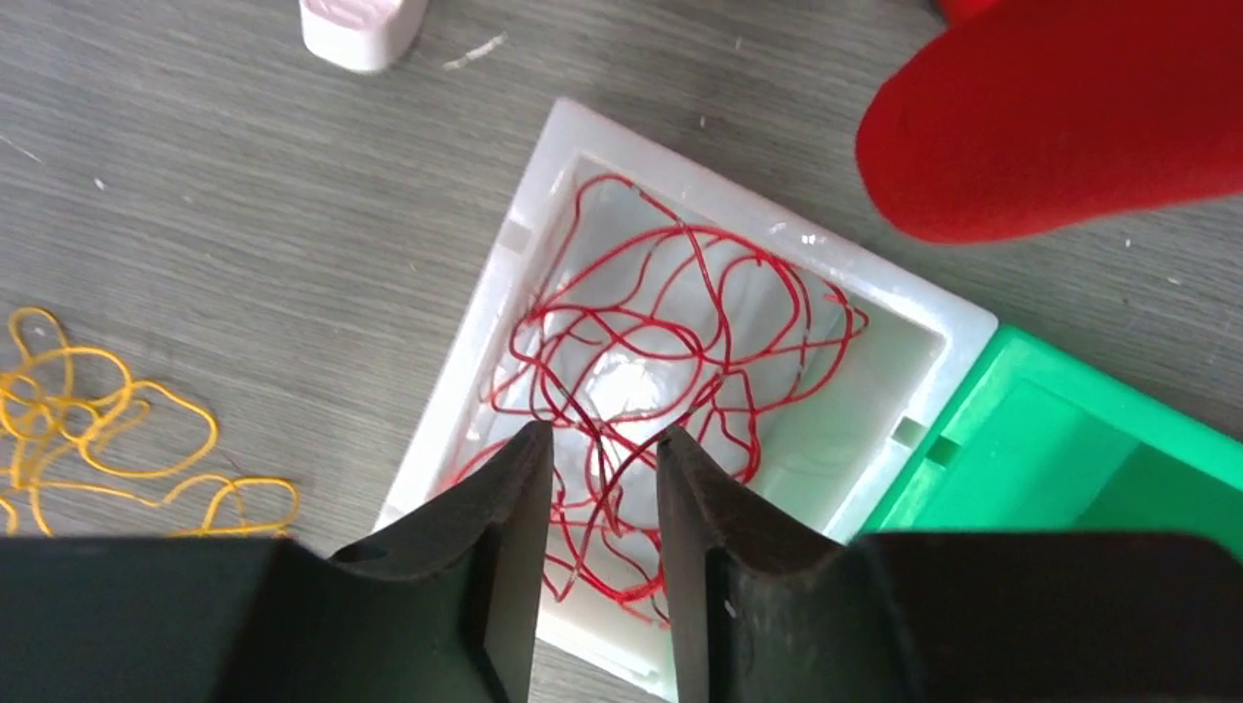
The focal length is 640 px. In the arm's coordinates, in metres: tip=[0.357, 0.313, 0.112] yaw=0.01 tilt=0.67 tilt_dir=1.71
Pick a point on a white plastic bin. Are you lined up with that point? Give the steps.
White plastic bin: at (839, 440)
Spot straight below the gripper: (628, 357)
Gap right in the picture ~ 0.065 m
Gap up in the picture ~ -0.013 m
Picture right, in the arm's axes = (cos(yaw), sin(yaw)) = (cos(0.01), sin(0.01)) = (1.000, 0.010)
Picture up, in the arm's axes = (-sin(yaw), cos(yaw)) = (-0.010, 1.000)
Move = gap right * picture right + gap up * picture up = 0.065 * (1.000, 0.010) + (-0.013) * (-0.010, 1.000) = (0.065, -0.012) m
New position = tip + move = (0.357, 0.313) + (0.065, -0.012) = (0.422, 0.301) m
Distance to move = sqrt(0.065**2 + (-0.012)**2) = 0.066 m
Lined up (within 0.02 m)? 0.066 >= 0.02, so no
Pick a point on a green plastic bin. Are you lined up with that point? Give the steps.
Green plastic bin: at (1054, 453)
Spot straight below the gripper: (628, 357)
Gap right in the picture ~ 0.160 m
Gap up in the picture ~ -0.036 m
Picture right, in the arm's axes = (cos(yaw), sin(yaw)) = (cos(0.01), sin(0.01)) = (1.000, 0.010)
Picture up, in the arm's axes = (-sin(yaw), cos(yaw)) = (-0.010, 1.000)
Move = gap right * picture right + gap up * picture up = 0.160 * (1.000, 0.010) + (-0.036) * (-0.010, 1.000) = (0.160, -0.034) m
New position = tip + move = (0.357, 0.313) + (0.160, -0.034) = (0.517, 0.279) m
Distance to move = sqrt(0.160**2 + (-0.034)**2) = 0.164 m
Lined up (within 0.02 m)? 0.164 >= 0.02, so no
